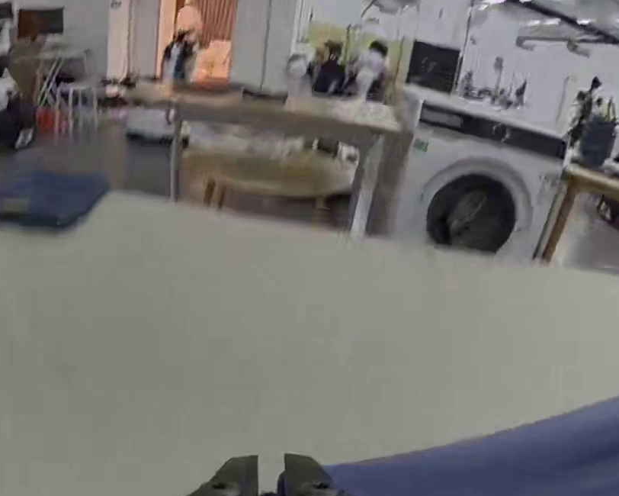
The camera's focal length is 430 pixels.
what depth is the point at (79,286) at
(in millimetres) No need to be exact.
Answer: Looks like 616 mm.
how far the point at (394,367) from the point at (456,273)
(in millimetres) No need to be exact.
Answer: About 380 mm apart.
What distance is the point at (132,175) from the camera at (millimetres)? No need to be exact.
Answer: The camera is 2819 mm from the point at (132,175).
